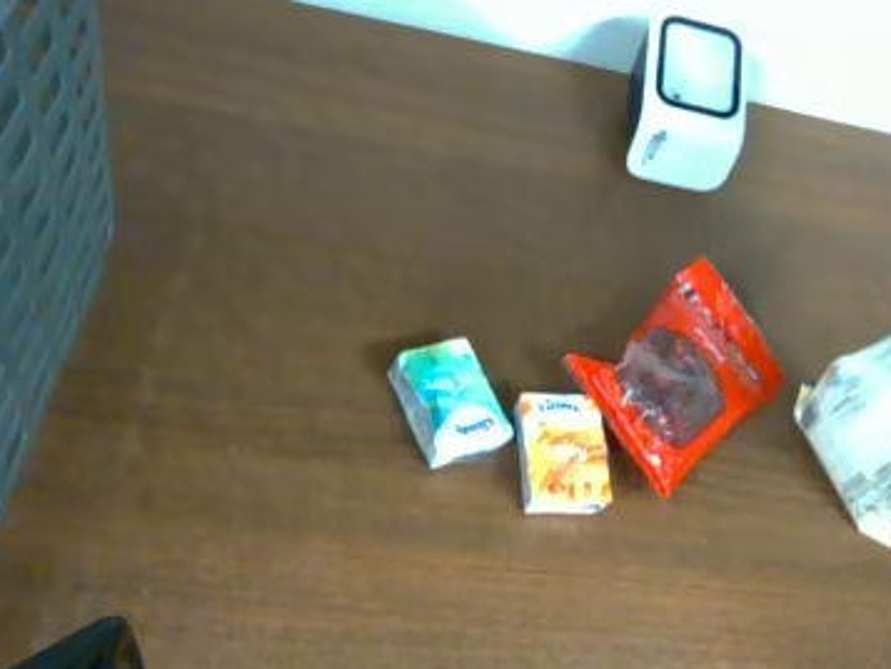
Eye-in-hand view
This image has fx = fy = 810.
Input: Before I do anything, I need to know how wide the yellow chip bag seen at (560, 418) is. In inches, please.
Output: 2.0 inches
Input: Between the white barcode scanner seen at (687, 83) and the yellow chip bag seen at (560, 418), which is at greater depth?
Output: The white barcode scanner
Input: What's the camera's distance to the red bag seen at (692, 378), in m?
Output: 0.550 meters
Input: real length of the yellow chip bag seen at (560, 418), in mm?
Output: 74 millimeters
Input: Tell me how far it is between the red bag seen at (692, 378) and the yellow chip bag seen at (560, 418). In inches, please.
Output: 4.0 inches
